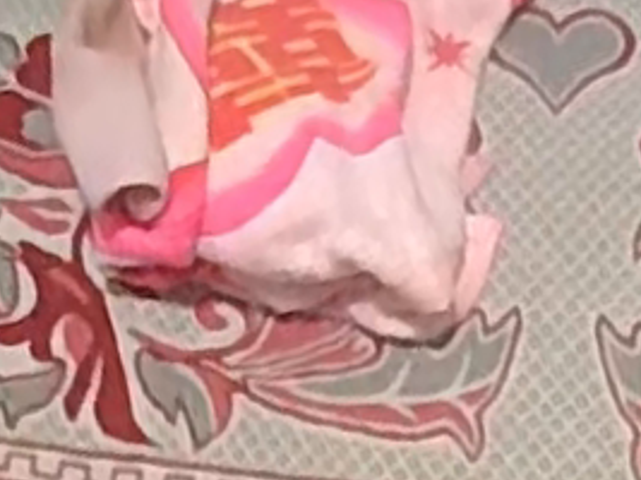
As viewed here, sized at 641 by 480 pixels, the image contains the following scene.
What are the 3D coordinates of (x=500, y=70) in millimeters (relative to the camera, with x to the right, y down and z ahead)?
(94, -88, 761)

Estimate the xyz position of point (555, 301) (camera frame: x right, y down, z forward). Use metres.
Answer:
(0.110, 0.029, 0.685)

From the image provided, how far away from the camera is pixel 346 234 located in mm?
640

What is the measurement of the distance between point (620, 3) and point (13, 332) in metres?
0.356

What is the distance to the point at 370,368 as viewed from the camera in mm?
676

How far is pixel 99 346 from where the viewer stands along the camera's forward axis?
0.702 m

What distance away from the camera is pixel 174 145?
2.148 ft

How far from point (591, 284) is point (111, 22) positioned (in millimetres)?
272

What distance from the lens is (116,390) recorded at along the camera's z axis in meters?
0.691

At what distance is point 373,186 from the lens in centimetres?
66.3

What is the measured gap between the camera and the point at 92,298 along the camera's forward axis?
0.716 meters

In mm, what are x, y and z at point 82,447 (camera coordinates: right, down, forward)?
(-108, 94, 675)

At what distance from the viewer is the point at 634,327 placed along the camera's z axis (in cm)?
67.4

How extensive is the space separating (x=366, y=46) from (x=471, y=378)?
17.8 cm

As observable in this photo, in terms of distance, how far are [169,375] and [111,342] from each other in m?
0.035

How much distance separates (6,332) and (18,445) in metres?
0.060

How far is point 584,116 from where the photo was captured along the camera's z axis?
0.739 meters

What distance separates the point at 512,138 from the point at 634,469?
18.6 cm
